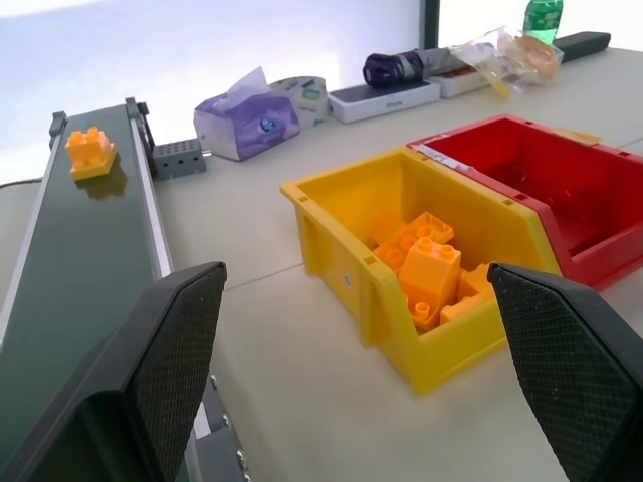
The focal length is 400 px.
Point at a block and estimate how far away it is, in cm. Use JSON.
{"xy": [92, 153], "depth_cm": 39.0}
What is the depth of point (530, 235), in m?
0.236
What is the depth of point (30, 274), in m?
0.257
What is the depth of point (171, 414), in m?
0.069
